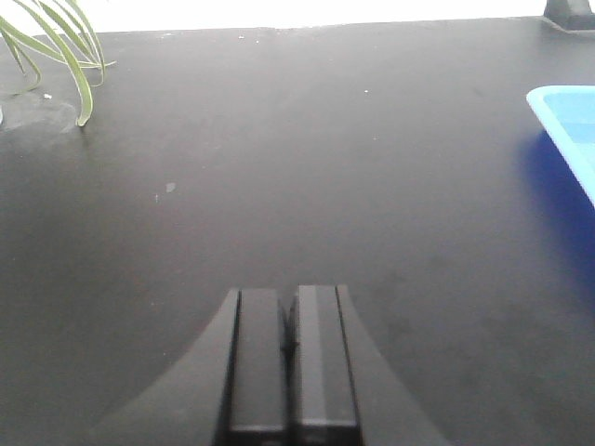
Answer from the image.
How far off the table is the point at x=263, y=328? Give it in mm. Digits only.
141
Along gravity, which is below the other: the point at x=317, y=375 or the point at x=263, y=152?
point at x=263, y=152
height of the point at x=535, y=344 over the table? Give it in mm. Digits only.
0
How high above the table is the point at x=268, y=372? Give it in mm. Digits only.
144
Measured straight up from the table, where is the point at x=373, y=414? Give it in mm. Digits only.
152
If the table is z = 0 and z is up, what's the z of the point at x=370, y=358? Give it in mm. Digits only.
145
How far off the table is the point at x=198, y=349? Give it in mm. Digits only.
146
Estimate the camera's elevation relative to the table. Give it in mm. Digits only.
222
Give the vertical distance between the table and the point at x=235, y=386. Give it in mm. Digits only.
145
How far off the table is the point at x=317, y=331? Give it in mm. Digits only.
143
